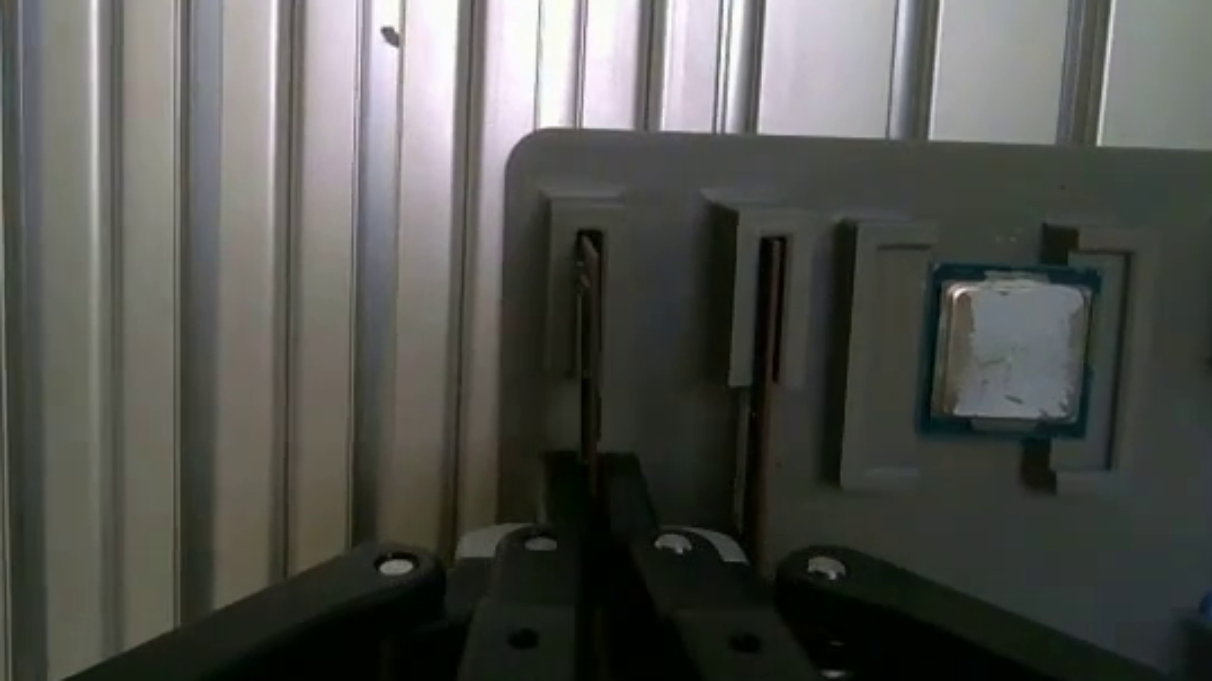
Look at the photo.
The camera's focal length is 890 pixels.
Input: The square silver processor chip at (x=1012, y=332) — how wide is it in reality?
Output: roughly 0.033m
